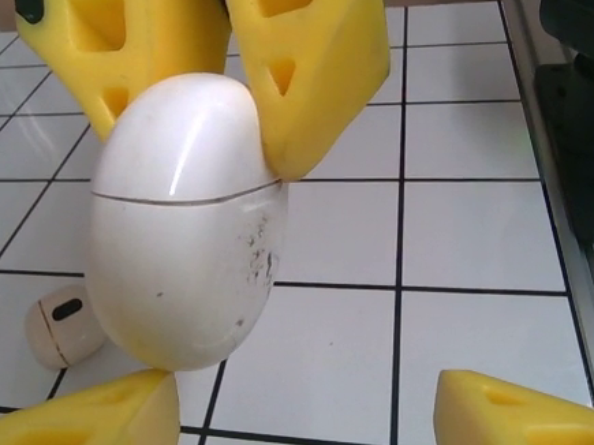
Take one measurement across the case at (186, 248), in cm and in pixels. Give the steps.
Physical size ≈ 4.6 cm
Edge pixels: (177, 371), (199, 74)
Size in pixels = sqrt((199 - 177)^2 + (371 - 74)^2) = 298 px
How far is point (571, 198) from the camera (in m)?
0.362
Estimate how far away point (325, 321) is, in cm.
32.9
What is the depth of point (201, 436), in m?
0.288
